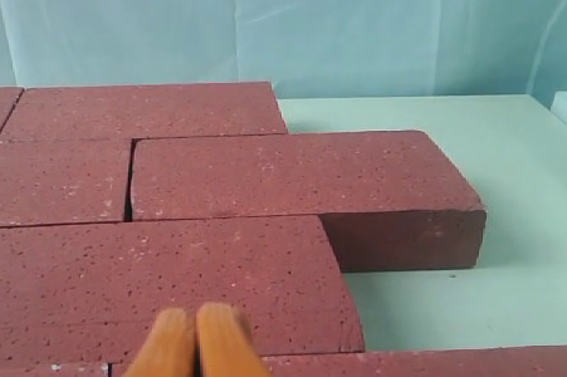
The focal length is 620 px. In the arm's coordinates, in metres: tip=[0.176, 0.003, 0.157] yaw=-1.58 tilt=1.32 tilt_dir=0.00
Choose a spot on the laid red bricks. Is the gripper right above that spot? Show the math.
Laid red bricks: at (130, 283)
Going straight down, the gripper lands: below the image
Gap right in the image ~ -0.042 m
Gap up in the image ~ 0.173 m
Image right, in the arm's axes = (cos(yaw), sin(yaw)) = (cos(-1.58), sin(-1.58)) = (-0.009, -1.000)
Image up, in the arm's axes = (-sin(yaw), cos(yaw)) = (1.000, -0.009)
Move = gap right * image right + gap up * image up = -0.042 * (-0.009, -1.000) + 0.173 * (1.000, -0.009) = (0.173, 0.040) m
Goal = tip + move = (0.176, 0.003) + (0.173, 0.040) = (0.349, 0.043) m
Length of the move = sqrt(0.173**2 + 0.040**2) = 0.178 m
Lined up (within 0.02 m)? 0.178 >= 0.02, so no
